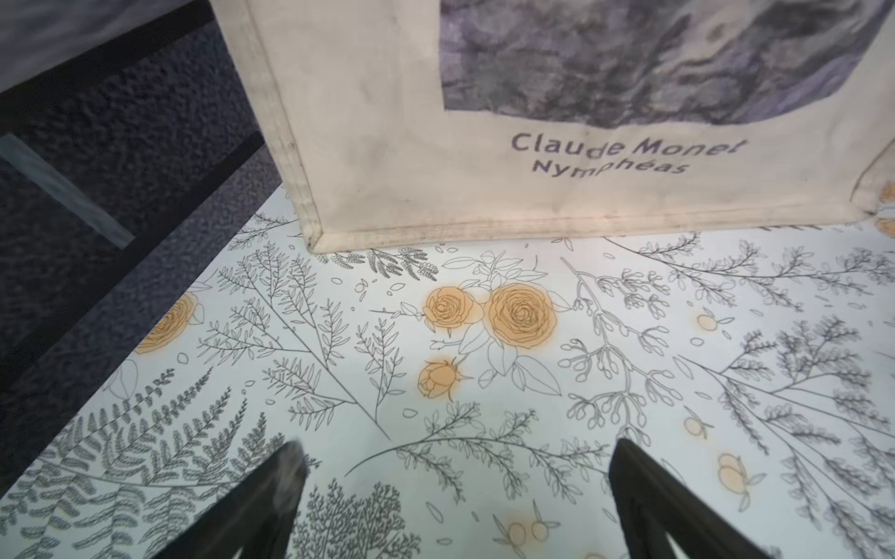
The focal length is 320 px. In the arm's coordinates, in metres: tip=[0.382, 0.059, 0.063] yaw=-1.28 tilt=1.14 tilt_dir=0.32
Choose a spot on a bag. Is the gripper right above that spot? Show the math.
Bag: at (452, 119)
Going straight down, the gripper lands at: (459, 480)
Gap right in the image ≈ 0.002 m
Gap up in the image ≈ 0.109 m
Image right, in the arm's axes = (cos(yaw), sin(yaw)) = (cos(-1.28), sin(-1.28)) = (0.287, -0.958)
Image up, in the arm's axes = (-sin(yaw), cos(yaw)) = (0.958, 0.287)
Move = gap right × image right + gap up × image up = 0.002 × (0.287, -0.958) + 0.109 × (0.958, 0.287) = (0.105, 0.029) m
Goal = tip + move = (0.382, 0.059) + (0.105, 0.029) = (0.487, 0.088) m
Length of the move = √(0.105² + 0.029²) = 0.109 m
Lined up (within 0.02 m)? 0.109 ≥ 0.02, so no
